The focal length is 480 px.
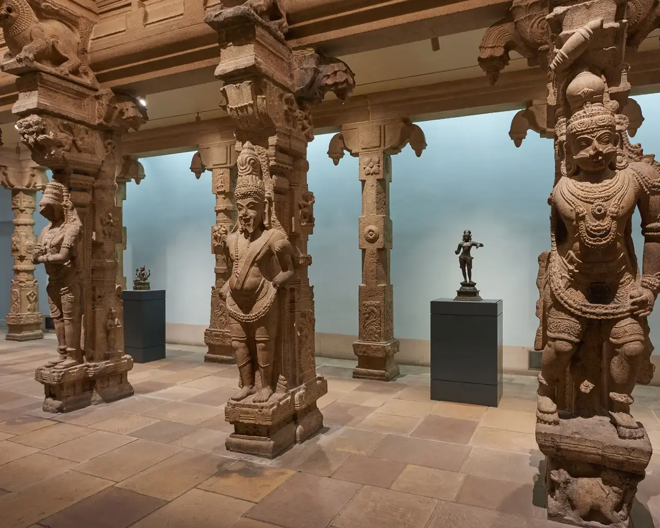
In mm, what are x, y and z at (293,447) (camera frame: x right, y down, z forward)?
(-310, 1566, 4074)

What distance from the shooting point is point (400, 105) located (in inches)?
258

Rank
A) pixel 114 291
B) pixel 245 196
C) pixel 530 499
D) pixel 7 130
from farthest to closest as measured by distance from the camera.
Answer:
1. pixel 7 130
2. pixel 114 291
3. pixel 245 196
4. pixel 530 499

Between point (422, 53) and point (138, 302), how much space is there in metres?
5.64

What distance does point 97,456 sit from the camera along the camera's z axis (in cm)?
395

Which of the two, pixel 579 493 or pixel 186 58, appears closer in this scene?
pixel 579 493

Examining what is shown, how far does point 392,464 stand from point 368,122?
4.64 meters

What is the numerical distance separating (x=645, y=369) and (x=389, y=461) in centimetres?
195

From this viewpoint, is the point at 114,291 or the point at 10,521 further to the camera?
the point at 114,291

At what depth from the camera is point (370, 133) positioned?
6.72 m

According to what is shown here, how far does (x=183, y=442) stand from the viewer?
14.0 ft

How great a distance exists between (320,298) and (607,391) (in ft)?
19.0

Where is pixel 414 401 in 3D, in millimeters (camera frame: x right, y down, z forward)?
(979, 1593, 5523)

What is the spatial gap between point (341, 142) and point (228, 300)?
12.8 ft

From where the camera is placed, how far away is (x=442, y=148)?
7.54 metres

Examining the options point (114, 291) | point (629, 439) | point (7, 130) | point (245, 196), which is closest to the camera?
point (629, 439)

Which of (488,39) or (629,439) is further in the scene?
(488,39)

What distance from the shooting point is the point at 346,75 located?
4254mm

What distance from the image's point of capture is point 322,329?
8383mm

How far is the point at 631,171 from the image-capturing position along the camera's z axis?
271 centimetres

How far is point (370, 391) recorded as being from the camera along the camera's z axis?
602cm

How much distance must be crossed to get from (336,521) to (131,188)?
9.40m

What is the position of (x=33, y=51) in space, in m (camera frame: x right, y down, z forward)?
(-2.93, -2.10, 4.74)
